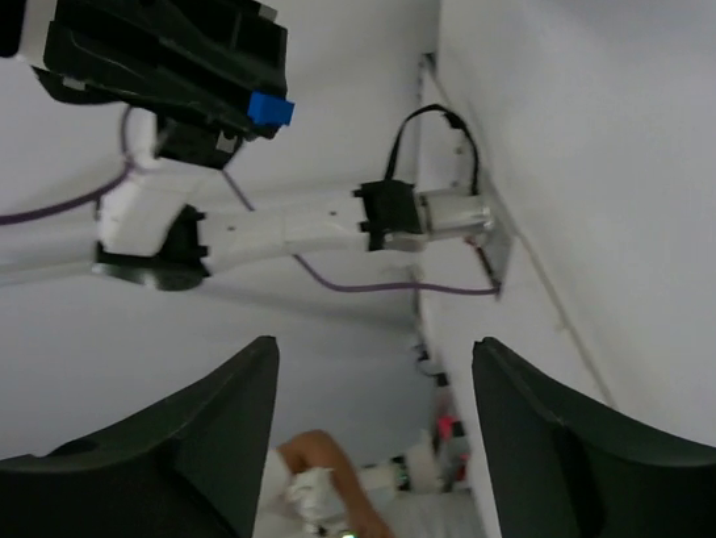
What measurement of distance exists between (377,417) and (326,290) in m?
0.68

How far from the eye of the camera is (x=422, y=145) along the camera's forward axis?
0.92 meters

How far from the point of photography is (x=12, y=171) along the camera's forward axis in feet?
3.04

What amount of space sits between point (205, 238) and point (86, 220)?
1.868ft

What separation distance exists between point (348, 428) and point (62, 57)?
167.5 centimetres

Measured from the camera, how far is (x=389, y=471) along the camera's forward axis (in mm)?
1210

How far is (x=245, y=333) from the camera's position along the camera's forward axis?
4.418 feet

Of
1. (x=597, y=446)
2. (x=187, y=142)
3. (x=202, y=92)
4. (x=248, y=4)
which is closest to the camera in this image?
(x=597, y=446)

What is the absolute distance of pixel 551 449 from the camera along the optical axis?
0.255 ft

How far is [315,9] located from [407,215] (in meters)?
0.40

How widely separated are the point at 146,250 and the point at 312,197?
0.54 meters

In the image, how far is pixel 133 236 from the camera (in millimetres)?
530

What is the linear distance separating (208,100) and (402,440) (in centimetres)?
184.3

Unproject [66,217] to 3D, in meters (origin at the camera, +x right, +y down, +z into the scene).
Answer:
(-0.564, -0.099, 1.025)

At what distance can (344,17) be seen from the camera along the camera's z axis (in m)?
0.81

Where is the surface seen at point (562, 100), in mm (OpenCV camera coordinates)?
(179, -146, 439)

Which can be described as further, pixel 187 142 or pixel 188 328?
pixel 188 328

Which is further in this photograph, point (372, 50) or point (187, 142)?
point (372, 50)

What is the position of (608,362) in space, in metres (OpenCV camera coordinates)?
(0.215, 0.080, 0.430)

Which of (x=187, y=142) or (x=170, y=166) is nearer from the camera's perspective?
(x=187, y=142)

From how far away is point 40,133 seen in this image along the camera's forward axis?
880 millimetres

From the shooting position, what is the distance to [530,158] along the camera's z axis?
52.1 centimetres

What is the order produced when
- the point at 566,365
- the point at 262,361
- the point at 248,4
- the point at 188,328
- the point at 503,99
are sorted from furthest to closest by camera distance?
the point at 188,328
the point at 503,99
the point at 566,365
the point at 248,4
the point at 262,361
